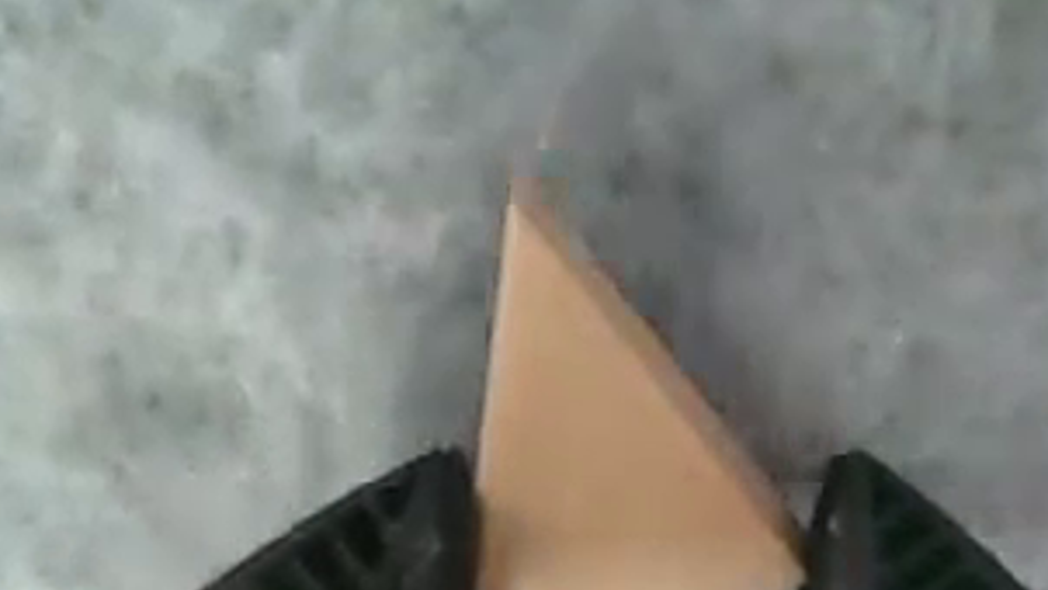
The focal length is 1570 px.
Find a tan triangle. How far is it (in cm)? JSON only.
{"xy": [598, 504], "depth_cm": 11.6}
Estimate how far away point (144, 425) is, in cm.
12.5
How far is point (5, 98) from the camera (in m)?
0.116
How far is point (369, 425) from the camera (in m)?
0.124
